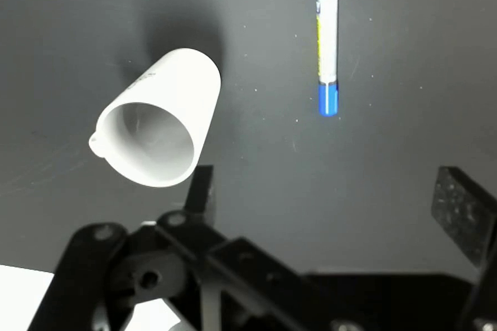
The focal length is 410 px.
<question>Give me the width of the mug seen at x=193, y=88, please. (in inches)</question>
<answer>Approximately 3.0 in</answer>
